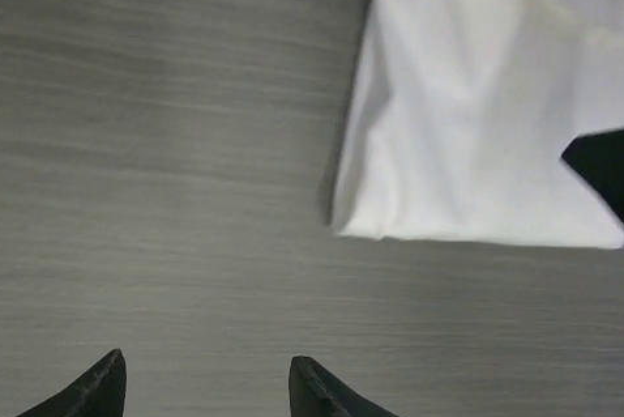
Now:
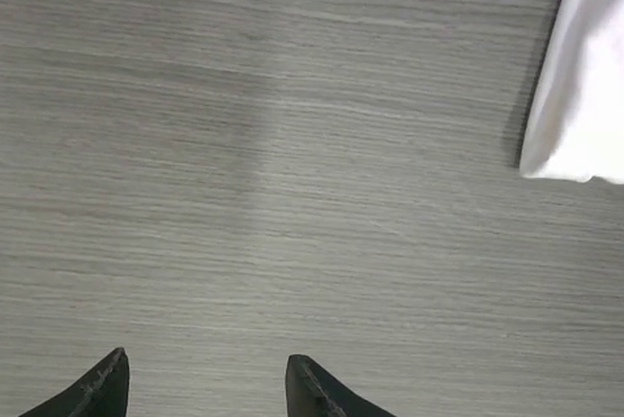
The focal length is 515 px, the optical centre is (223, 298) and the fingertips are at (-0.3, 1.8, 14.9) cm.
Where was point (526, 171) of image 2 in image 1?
[335, 229]
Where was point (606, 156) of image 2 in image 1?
[392, 221]
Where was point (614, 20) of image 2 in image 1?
[388, 117]
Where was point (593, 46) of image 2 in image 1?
[375, 136]
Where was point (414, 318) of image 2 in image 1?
[258, 349]
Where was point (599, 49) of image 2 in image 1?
[379, 139]
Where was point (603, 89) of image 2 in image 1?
[386, 168]
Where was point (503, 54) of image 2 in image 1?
[310, 135]
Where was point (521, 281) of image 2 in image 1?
[343, 315]
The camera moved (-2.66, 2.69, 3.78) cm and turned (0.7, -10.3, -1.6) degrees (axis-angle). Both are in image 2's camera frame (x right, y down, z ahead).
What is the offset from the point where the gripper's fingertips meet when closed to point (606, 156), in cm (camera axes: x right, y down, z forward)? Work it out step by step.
Same point in image 1: (392, 221)
Lens distortion: small
With the camera's turn undone = (392, 221) rotated by (-0.7, 10.3, 1.6) degrees = (504, 228)
Disparity in x = 504 - 606 = -102 px
Pixels from centre = 504 - 223 = 281 px
Depth = (focal length * move right - pixels from centre * move ahead) / disparity = (515 * (-2.66) - 281 * 3.78) / (-102) = (-1369.9 - 1062.18) / (-102) = -2432.08 / (-102) = 23.8 cm
Right of the camera ≈ 18.0 cm
Down from the camera ≈ -6.7 cm
From the fingertips = (right, down, depth) - fingertips = (18.0, -6.7, 23.8) - (-0.3, 1.8, 14.9) = (18.3, -8.5, 8.9) cm
Is that point where the fingertips would close? no
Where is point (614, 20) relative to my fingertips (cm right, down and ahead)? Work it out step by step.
Same point in image 1: (388, 117)
Lens distortion: small
With the camera's turn undone = (388, 117) rotated by (-0.7, 10.3, 1.6) degrees = (502, 116)
Disparity in x = 502 - 614 = -112 px
Pixels from centre = 502 - 223 = 279 px
Depth = (focal length * move right - pixels from centre * move ahead) / disparity = (515 * (-2.66) - 279 * 3.78) / (-112) = (-1369.9 - 1054.62) / (-112) = -2424.52 / (-112) = 21.6 cm
Right of the camera ≈ 16.6 cm
Down from the camera ≈ -11.8 cm
From the fingertips = (right, down, depth) - fingertips = (16.6, -11.8, 21.6) - (-0.3, 1.8, 14.9) = (16.9, -13.6, 6.7) cm
Is that point where the fingertips would close? no
